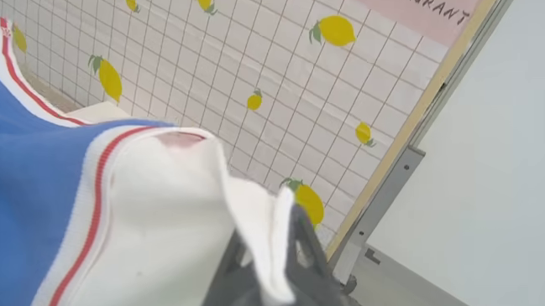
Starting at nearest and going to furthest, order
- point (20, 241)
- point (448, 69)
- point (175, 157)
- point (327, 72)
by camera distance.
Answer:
1. point (175, 157)
2. point (20, 241)
3. point (448, 69)
4. point (327, 72)

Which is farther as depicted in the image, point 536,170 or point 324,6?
point 536,170

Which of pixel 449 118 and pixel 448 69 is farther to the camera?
pixel 449 118

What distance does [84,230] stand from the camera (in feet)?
0.452

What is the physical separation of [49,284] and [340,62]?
2.289ft

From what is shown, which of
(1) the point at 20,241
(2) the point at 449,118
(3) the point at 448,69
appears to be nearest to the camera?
(1) the point at 20,241

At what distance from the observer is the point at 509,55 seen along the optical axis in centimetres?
80.9

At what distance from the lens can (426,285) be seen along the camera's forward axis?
3.441ft

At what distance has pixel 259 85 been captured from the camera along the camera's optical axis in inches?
33.94

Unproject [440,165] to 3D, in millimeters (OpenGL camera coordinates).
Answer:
(373, -29, -934)

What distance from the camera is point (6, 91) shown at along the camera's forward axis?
0.239 meters

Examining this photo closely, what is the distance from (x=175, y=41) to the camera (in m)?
0.918

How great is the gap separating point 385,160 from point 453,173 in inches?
8.91

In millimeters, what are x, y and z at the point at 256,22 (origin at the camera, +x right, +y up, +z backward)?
(-31, 254, -819)

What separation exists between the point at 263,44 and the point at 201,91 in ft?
0.629

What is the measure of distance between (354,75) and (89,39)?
0.674 meters

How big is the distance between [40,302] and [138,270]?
43 millimetres

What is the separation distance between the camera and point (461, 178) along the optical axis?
0.922 metres

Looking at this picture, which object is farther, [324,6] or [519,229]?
[519,229]

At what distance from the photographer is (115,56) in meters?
1.012

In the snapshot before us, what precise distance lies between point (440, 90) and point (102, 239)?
69.9 centimetres

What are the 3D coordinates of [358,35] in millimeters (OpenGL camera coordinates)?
(150, 205, -744)

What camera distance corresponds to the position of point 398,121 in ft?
2.500
